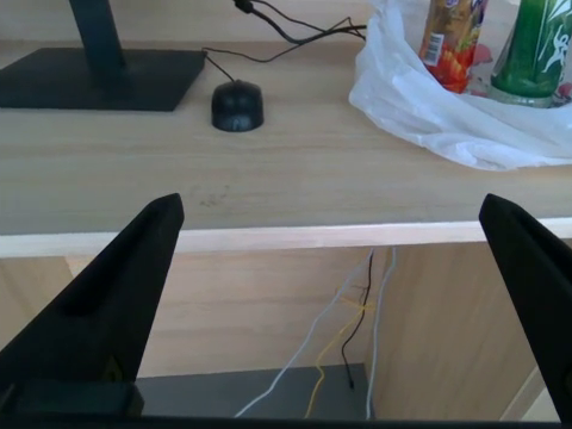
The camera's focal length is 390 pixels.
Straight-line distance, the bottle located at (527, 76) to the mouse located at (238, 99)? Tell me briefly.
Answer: Roughly 12 inches.
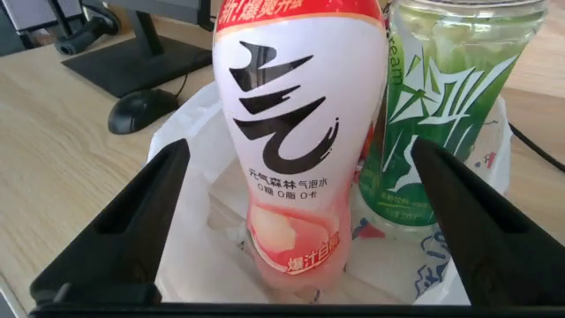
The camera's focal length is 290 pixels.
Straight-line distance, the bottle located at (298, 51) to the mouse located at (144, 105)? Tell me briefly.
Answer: Roughly 13 inches.
